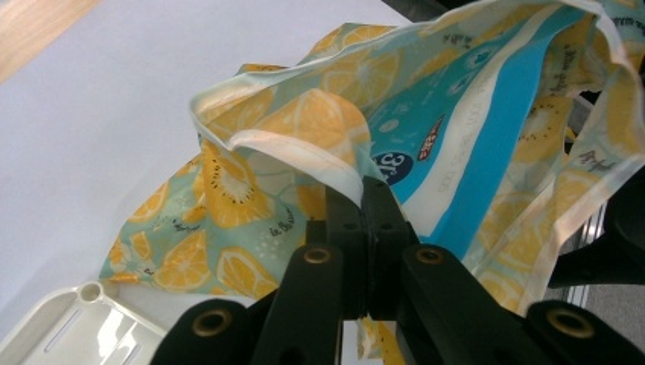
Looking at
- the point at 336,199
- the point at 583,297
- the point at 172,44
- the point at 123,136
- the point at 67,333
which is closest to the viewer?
the point at 336,199

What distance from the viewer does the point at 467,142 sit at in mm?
128

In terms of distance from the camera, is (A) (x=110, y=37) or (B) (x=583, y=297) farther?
(B) (x=583, y=297)

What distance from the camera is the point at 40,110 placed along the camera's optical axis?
0.966ft

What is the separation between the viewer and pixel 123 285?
0.904ft

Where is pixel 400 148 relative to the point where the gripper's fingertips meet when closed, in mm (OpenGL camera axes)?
(27, 24, -43)

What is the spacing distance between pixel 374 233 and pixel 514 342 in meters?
0.04

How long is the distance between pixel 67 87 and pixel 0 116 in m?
0.06

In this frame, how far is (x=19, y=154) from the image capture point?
0.28 meters

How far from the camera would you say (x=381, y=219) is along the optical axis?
0.275 ft

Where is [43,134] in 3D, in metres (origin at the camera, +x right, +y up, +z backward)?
(-0.248, 0.043, -0.290)

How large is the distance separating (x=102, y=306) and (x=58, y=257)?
0.06m

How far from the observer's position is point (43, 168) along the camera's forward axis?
0.28 metres

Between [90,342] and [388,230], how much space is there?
294 millimetres

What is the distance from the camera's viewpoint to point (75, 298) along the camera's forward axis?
25.4 centimetres

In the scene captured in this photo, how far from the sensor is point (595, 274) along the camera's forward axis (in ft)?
1.59

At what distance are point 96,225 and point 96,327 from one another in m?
0.08

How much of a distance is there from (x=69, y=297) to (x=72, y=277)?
0.03 m

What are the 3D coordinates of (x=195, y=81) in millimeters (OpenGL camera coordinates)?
(-131, 104, -338)

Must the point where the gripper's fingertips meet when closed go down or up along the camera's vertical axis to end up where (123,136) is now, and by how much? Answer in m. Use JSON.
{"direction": "up", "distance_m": 0.051}

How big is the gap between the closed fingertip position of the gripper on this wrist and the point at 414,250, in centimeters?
4.2

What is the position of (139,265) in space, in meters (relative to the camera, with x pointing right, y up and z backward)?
(-0.147, -0.066, -0.262)

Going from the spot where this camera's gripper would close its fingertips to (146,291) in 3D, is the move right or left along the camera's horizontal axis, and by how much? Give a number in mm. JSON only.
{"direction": "left", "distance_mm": 159}

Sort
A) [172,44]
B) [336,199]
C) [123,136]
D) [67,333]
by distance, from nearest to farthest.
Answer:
[336,199] → [67,333] → [123,136] → [172,44]

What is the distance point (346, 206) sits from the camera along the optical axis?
9.5cm

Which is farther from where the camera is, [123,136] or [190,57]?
[190,57]
